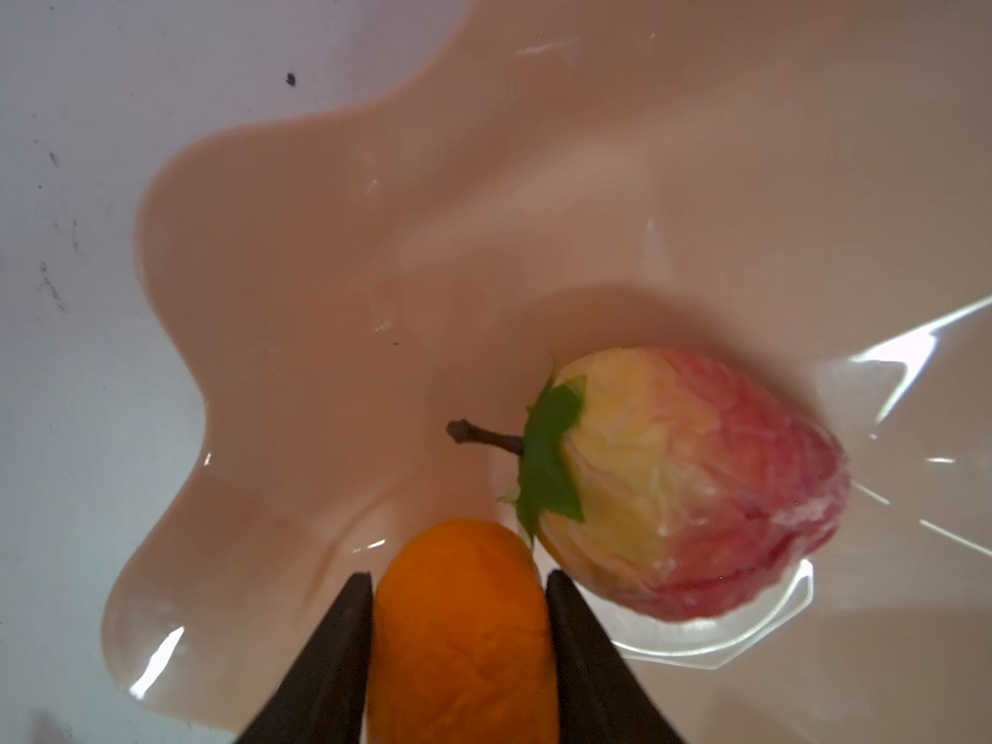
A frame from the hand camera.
Sliding the strawberry at 681,484 toward the small orange at 462,645? Push it left or right, as the camera sees it?
left

Which is horizontally closer to the image's right edge, the strawberry at 681,484 or the small orange at 462,645?
the strawberry

With y measured upward from the image's bottom edge, which of the small orange at 462,645 or the strawberry at 681,484 comes first when sorting by y ascending?
the small orange

